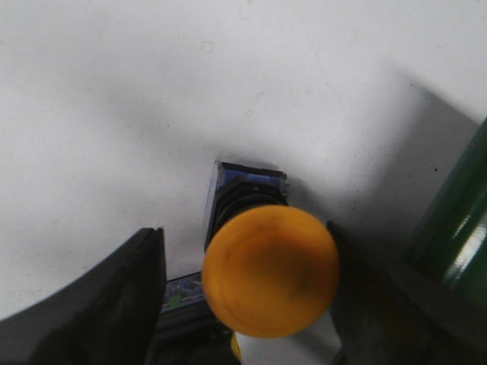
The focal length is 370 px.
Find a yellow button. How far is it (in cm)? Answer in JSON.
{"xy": [271, 268], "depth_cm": 10.0}
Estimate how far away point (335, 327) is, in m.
0.113
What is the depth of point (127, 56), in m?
0.153
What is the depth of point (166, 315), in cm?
15.1
